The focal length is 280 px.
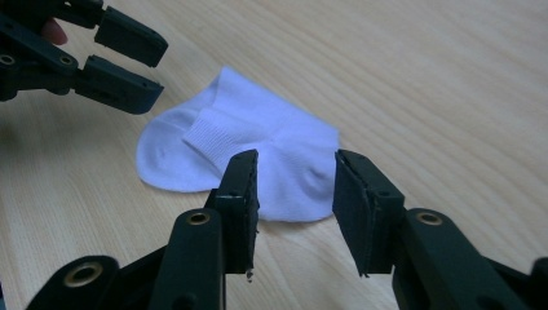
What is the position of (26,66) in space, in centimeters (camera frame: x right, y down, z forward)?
(-11.4, -4.1, 12.9)

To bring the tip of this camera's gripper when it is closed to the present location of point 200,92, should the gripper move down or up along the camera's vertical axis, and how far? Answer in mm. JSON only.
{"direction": "up", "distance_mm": 52}

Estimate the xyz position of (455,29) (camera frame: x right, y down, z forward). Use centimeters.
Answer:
(14.6, -10.1, 22.3)

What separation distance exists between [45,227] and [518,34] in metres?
0.352

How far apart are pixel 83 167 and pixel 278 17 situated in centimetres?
19.9

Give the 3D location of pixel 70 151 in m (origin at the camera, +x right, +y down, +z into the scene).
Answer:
(-0.141, -0.002, 0.194)

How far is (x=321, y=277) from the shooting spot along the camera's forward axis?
138mm

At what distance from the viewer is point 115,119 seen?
0.677ft

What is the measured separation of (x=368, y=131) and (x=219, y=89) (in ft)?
0.328

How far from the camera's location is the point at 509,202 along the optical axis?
14.8 cm

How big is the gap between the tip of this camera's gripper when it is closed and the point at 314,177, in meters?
0.040

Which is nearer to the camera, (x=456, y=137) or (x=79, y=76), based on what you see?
(x=79, y=76)

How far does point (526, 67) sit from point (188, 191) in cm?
24.3

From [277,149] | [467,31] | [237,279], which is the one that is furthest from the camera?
[467,31]

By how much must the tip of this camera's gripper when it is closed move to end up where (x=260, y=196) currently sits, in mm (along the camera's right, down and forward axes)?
(-16, 16, 41)

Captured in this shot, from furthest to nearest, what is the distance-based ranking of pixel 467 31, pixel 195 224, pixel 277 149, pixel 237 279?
pixel 467 31, pixel 277 149, pixel 237 279, pixel 195 224

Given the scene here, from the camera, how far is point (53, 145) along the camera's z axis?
0.199 meters

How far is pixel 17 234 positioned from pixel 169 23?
20.5cm

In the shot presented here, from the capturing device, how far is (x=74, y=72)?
0.140 m

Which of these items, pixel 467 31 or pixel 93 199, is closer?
pixel 93 199

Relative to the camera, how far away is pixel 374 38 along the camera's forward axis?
0.742ft

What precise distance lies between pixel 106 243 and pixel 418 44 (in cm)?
25.4

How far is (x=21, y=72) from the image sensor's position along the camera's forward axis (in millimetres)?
126

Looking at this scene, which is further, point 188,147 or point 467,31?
point 467,31

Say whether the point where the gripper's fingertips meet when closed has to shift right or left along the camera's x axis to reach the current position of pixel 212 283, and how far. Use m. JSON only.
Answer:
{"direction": "left", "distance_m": 0.020}

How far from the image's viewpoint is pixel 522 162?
0.520 feet

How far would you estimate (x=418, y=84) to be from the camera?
0.196 metres
